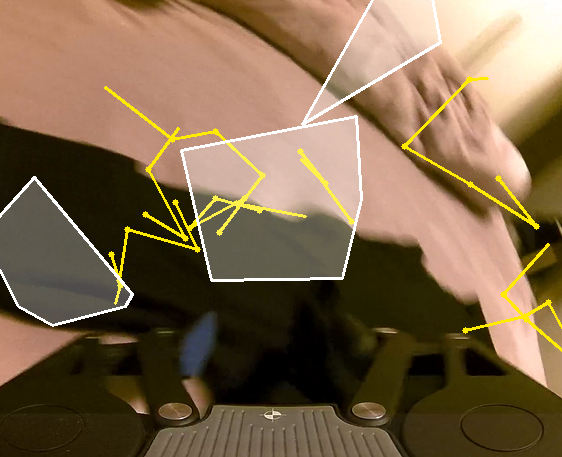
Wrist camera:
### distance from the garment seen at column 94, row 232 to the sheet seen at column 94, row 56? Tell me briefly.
They're about 19.3 centimetres apart.

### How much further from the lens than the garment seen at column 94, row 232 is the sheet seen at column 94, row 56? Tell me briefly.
By about 8.0 centimetres.

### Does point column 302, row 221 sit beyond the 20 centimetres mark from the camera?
Yes.

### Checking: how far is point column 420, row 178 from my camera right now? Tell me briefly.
The camera is 56.0 centimetres from point column 420, row 178.

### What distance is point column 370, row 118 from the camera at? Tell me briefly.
I'd estimate 57.9 centimetres.

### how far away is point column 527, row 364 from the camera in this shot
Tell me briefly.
The depth is 45.9 centimetres.

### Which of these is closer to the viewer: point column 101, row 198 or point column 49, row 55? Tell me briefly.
I'd say point column 101, row 198.

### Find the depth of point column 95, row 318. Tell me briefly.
About 13.8 centimetres from the camera.

